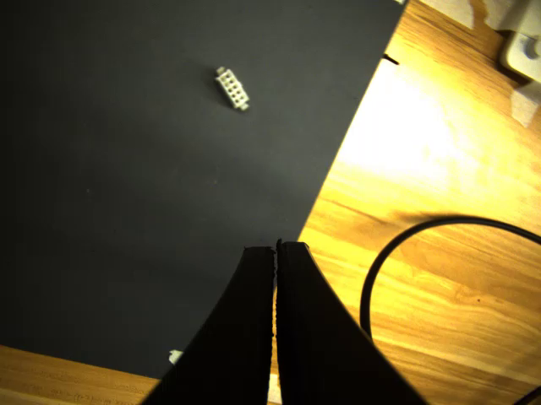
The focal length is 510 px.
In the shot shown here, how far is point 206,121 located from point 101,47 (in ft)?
0.247

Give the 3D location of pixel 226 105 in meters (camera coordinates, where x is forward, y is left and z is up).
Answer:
(0.329, 0.029, 0.062)

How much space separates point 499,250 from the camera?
1.262ft

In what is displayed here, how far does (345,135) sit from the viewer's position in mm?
340

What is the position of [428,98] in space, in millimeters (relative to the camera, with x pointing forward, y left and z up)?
(343, -104, 69)

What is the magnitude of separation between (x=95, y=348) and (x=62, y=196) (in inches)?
4.14

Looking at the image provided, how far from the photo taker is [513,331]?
1.340 feet

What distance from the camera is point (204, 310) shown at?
357 mm

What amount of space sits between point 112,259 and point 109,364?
74 millimetres

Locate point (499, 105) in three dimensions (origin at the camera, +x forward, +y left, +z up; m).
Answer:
(0.354, -0.156, 0.067)

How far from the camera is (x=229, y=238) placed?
1.139ft

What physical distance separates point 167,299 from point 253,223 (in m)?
0.077

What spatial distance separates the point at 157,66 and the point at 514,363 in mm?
356

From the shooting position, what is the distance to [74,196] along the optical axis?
0.323 metres

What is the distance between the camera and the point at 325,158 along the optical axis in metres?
0.342

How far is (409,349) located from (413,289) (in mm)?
49

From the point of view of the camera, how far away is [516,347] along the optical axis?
0.413 meters

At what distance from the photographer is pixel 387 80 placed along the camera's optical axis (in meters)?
0.336
